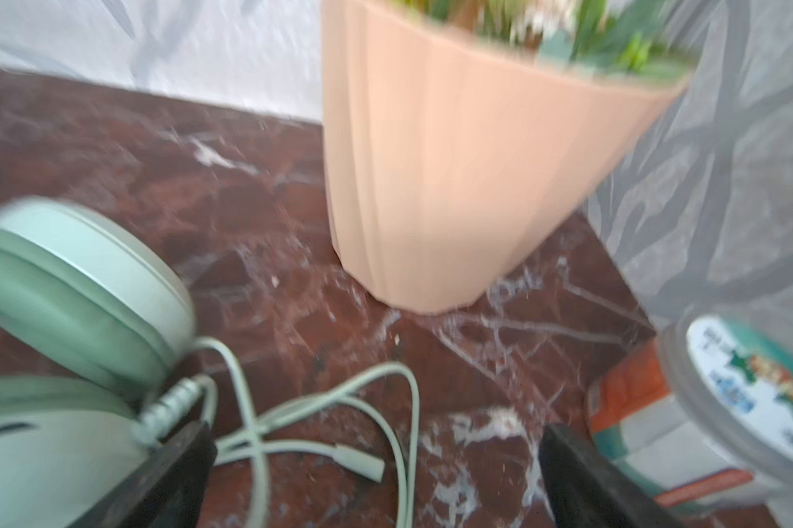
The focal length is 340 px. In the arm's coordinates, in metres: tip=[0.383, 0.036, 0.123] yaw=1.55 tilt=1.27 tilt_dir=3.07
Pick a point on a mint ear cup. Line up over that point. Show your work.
Mint ear cup: pixel (11, 461)
Going straight down, the gripper lands at: (332, 520)
Gap right in the image ~ -0.100 m
Gap up in the image ~ -0.003 m
Image right, in the arm's axes = (cos(yaw), sin(yaw)) = (cos(1.55), sin(1.55)) = (0.021, 1.000)
Image up, in the arm's axes = (-sin(yaw), cos(yaw)) = (-1.000, 0.021)
Move = gap right * image right + gap up * image up = -0.100 * (0.021, 1.000) + (-0.003) * (-1.000, 0.021) = (0.001, -0.100) m
Target = tip + move = (0.383, 0.036) + (0.001, -0.100) = (0.384, -0.064) m
Length of the move = sqrt(0.001**2 + (-0.100)**2) = 0.100 m
Lined up already (within 0.02 m)? 0.100 >= 0.02, so no
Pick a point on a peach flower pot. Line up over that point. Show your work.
Peach flower pot: pixel (449, 178)
Going straight down, the gripper lands at: (332, 520)
Gap right in the image ~ 0.037 m
Gap up in the image ~ 0.104 m
Image right, in the arm's axes = (cos(yaw), sin(yaw)) = (cos(1.55), sin(1.55)) = (0.021, 1.000)
Image up, in the arm's axes = (-sin(yaw), cos(yaw)) = (-1.000, 0.021)
Move = gap right * image right + gap up * image up = 0.037 * (0.021, 1.000) + 0.104 * (-1.000, 0.021) = (-0.103, 0.039) m
Target = tip + move = (0.383, 0.036) + (-0.103, 0.039) = (0.280, 0.075) m
Length of the move = sqrt((-0.103)**2 + 0.039**2) = 0.110 m
Lined up already (within 0.02 m)? 0.110 >= 0.02, so no
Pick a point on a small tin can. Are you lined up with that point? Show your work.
Small tin can: pixel (733, 410)
Going straight down, the gripper lands at: (332, 520)
Gap right in the image ~ 0.181 m
Gap up in the image ~ 0.030 m
Image right, in the arm's axes = (cos(yaw), sin(yaw)) = (cos(1.55), sin(1.55)) = (0.021, 1.000)
Image up, in the arm's axes = (-sin(yaw), cos(yaw)) = (-1.000, 0.021)
Move = gap right * image right + gap up * image up = 0.181 * (0.021, 1.000) + 0.030 * (-1.000, 0.021) = (-0.026, 0.182) m
Target = tip + move = (0.383, 0.036) + (-0.026, 0.182) = (0.357, 0.218) m
Length of the move = sqrt((-0.026)**2 + 0.182**2) = 0.184 m
Lined up (within 0.02 m)? 0.184 >= 0.02, so no
